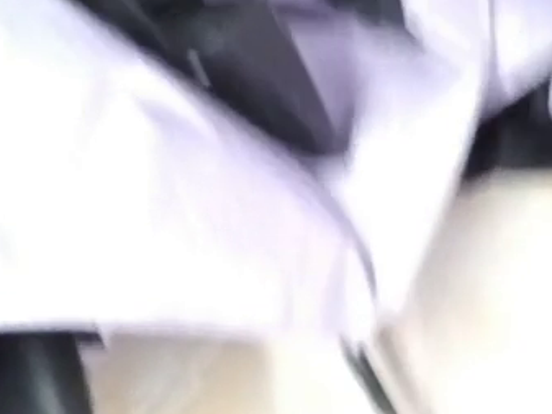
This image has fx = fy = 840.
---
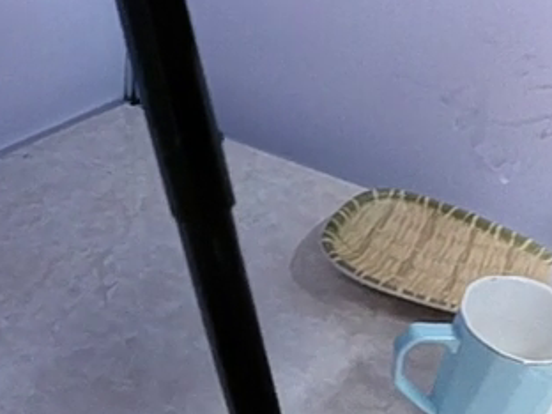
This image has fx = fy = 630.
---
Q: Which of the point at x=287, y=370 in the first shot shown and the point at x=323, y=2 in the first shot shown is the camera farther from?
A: the point at x=287, y=370 in the first shot shown
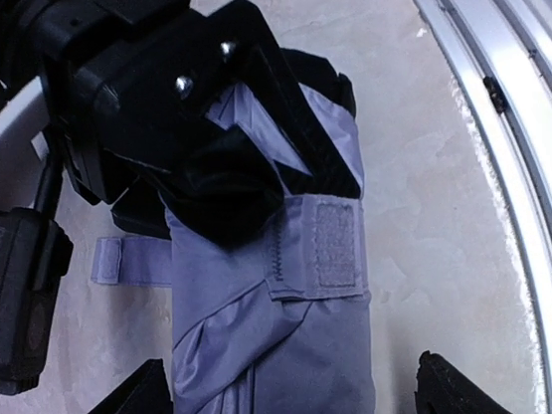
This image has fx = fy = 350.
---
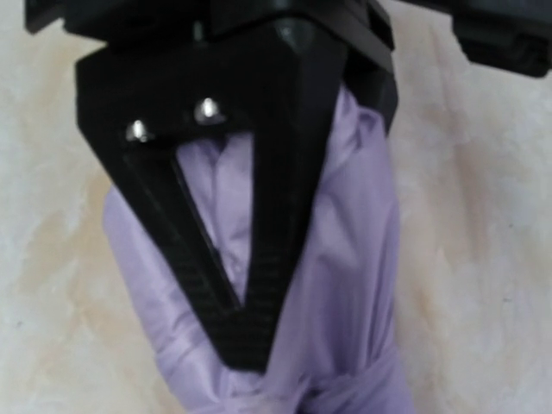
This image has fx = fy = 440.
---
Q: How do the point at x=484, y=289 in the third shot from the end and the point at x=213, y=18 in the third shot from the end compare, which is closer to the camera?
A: the point at x=484, y=289 in the third shot from the end
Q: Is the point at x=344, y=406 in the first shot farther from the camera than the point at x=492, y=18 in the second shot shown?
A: no
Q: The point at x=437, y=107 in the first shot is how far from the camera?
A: roughly 26.4 cm
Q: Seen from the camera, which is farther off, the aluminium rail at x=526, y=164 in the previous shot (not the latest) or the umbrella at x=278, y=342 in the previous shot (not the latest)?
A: the aluminium rail
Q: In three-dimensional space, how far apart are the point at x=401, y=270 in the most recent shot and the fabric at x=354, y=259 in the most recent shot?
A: roughly 9.0 cm
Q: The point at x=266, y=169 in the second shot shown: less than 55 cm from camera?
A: no
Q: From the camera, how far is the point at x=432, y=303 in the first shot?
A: roughly 31.4 cm
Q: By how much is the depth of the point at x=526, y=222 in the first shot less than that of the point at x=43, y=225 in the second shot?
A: 24.9 cm
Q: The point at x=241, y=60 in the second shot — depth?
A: roughly 81.9 cm
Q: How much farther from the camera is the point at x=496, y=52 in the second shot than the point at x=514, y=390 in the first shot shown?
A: 34.1 cm
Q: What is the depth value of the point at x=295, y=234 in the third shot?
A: roughly 9.9 cm
